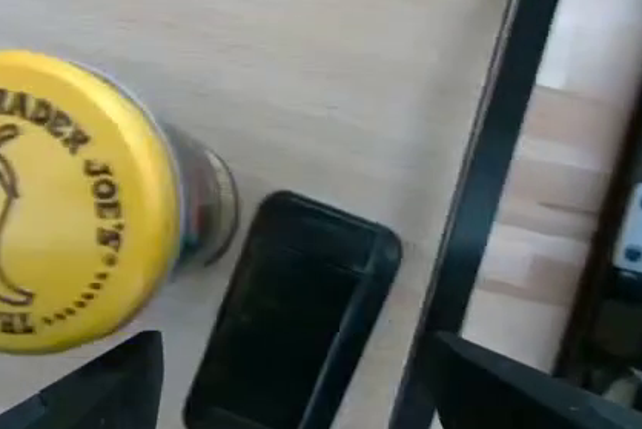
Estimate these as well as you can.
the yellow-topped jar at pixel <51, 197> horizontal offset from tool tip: Left 4 centimetres
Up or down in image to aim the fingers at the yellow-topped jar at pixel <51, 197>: Up
